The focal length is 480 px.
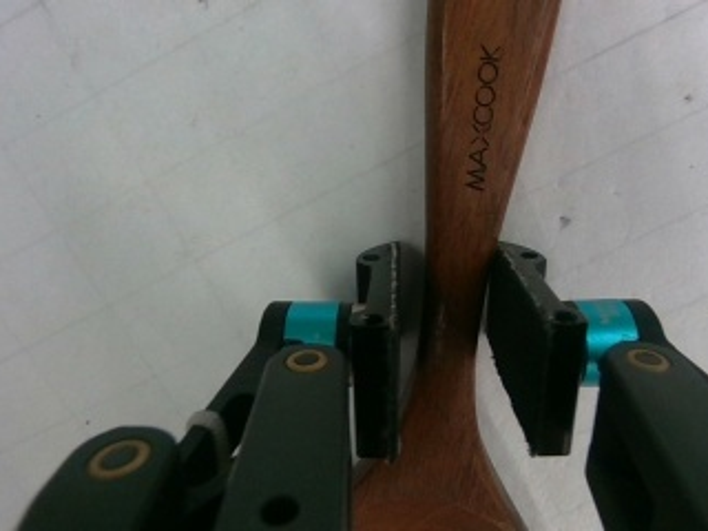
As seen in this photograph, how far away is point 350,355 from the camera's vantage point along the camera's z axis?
69 mm

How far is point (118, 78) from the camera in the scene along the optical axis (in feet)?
0.329

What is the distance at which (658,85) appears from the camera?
0.295ft

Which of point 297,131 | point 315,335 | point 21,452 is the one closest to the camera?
point 315,335

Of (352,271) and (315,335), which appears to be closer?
(315,335)

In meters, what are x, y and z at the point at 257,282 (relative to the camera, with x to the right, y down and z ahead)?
(-0.021, 0.004, 0.107)

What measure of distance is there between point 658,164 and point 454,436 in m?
0.069

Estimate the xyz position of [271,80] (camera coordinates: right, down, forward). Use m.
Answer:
(-0.016, -0.037, 0.097)

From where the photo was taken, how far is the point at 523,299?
0.234 ft

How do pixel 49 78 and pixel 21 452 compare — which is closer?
pixel 49 78

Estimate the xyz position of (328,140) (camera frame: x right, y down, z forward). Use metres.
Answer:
(-0.005, -0.026, 0.099)

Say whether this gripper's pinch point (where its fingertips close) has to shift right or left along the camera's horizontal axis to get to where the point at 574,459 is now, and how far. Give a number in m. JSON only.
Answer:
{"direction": "right", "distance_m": 0.034}

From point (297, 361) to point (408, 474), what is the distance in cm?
4.2

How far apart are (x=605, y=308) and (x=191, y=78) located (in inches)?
3.46

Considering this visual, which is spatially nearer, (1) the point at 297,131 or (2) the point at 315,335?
(2) the point at 315,335

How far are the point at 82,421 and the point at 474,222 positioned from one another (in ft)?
0.338

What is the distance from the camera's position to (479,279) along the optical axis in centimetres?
8.5

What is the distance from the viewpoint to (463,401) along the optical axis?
8.8 cm

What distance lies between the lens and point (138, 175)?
105mm

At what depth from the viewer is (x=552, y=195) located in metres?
0.097

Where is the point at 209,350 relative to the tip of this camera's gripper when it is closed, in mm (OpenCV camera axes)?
(-51, 13, 1)

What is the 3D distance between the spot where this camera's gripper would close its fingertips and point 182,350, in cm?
5.9

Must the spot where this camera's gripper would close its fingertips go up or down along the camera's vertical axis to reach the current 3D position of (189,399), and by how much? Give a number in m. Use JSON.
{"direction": "down", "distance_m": 0.025}

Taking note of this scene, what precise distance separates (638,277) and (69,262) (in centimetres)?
12.4

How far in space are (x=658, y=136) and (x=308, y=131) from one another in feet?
0.233

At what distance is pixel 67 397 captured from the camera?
0.389ft

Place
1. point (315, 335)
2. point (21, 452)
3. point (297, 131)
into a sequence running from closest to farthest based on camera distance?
1. point (315, 335)
2. point (297, 131)
3. point (21, 452)
